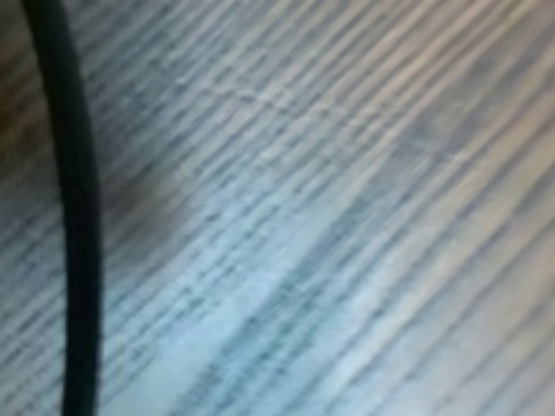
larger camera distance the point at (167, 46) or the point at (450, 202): the point at (450, 202)
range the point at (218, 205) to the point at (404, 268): 4 cm
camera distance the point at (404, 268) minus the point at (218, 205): 2 cm
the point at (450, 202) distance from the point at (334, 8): 4 cm
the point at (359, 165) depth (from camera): 13 cm
